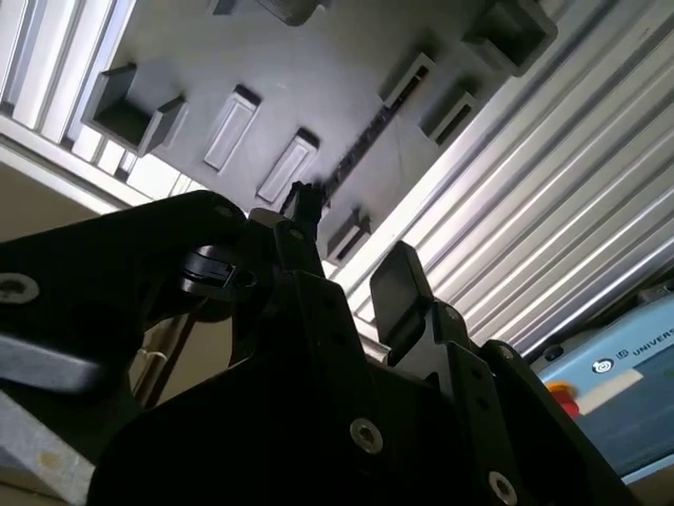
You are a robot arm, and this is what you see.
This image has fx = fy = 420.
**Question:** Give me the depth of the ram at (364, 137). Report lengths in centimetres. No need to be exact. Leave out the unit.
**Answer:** 28

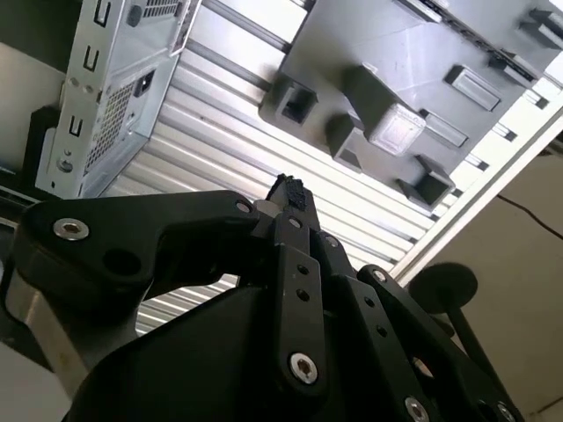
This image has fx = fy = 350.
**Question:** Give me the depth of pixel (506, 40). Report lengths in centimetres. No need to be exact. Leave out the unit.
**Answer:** 31

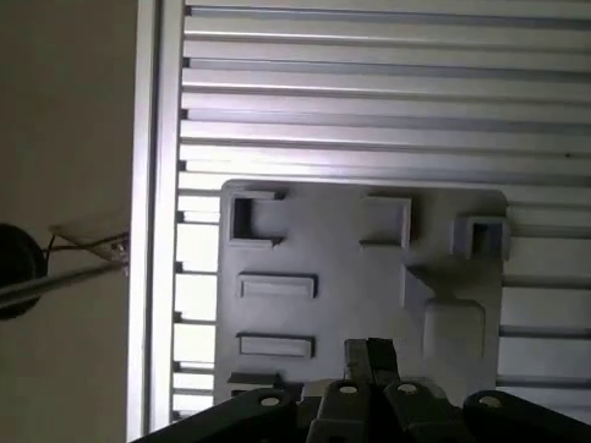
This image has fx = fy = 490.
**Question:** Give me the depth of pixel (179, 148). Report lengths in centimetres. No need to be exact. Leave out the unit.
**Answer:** 39

